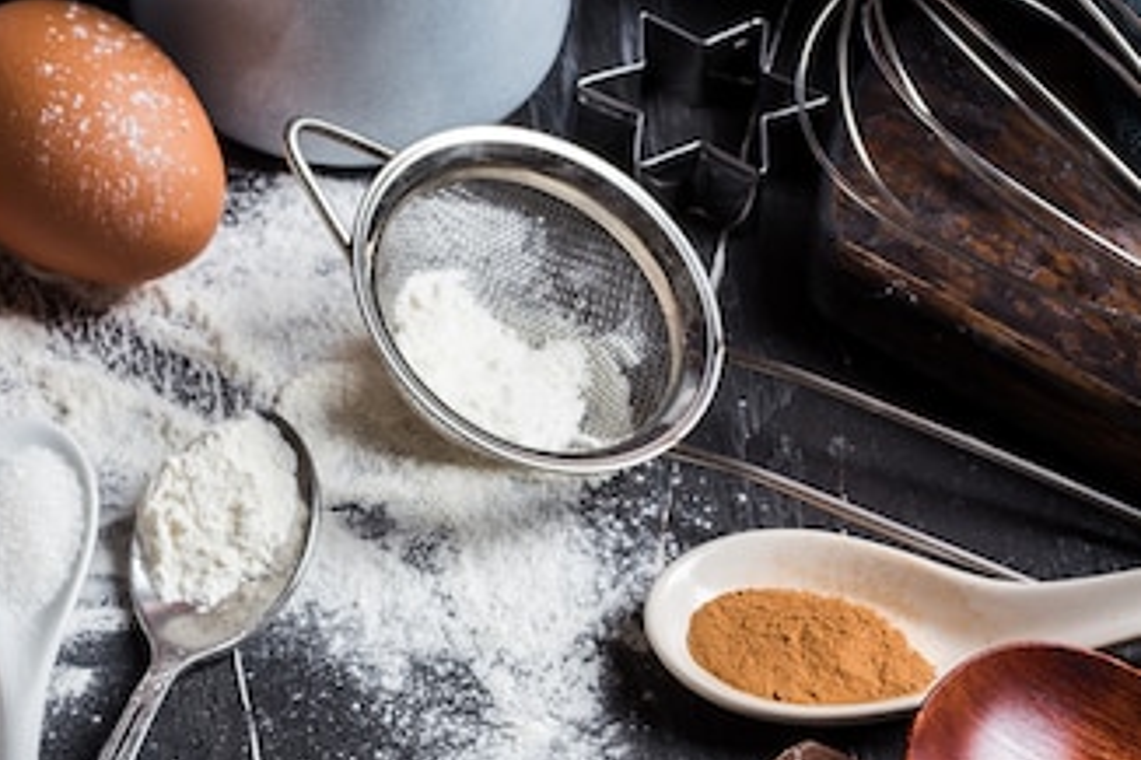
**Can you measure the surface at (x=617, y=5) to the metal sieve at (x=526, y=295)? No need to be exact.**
About 3 inches

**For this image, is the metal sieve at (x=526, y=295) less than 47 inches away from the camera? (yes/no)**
Yes

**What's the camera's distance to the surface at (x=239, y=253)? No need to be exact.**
About 32 inches

